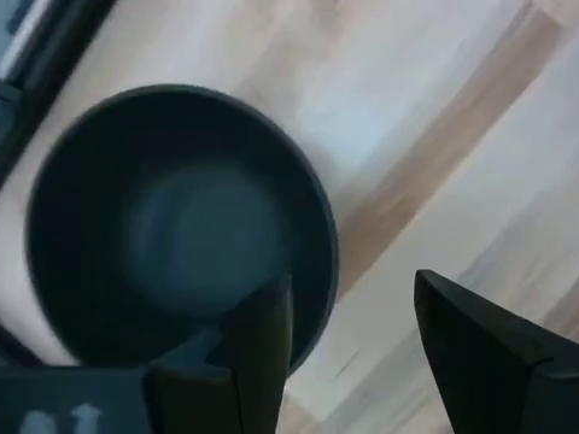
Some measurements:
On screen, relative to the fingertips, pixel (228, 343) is lower.
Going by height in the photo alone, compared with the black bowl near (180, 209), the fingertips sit lower.
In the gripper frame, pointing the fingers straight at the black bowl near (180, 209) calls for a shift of 9.5 centimeters to the left and 2.0 centimeters down.
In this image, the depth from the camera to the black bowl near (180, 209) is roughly 24.2 centimeters.
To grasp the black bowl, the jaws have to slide left.
